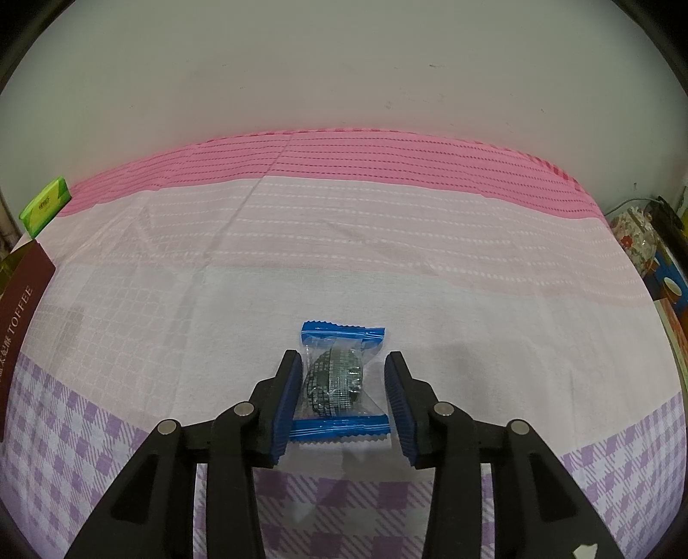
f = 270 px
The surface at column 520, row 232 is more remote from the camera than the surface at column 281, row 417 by thirteen centimetres.
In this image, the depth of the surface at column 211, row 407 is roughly eleven centimetres.
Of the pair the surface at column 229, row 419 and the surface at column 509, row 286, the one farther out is the surface at column 509, row 286.
